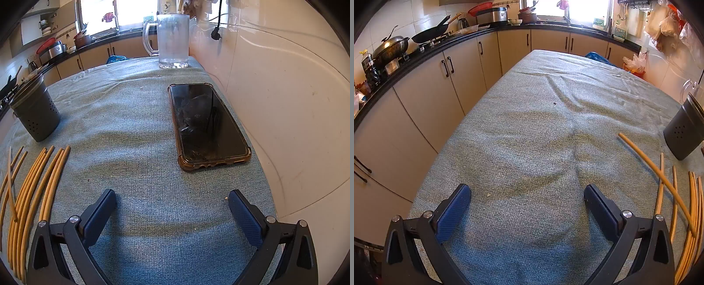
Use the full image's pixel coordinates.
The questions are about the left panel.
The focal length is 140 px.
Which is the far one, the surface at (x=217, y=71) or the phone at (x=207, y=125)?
surface at (x=217, y=71)
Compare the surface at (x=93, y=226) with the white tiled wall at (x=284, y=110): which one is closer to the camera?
surface at (x=93, y=226)
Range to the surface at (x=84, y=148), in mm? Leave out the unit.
147
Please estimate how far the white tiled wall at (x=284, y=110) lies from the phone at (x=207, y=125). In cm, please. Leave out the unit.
19.0
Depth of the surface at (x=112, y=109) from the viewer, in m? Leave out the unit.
0.193
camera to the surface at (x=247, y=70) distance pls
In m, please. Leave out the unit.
0.279
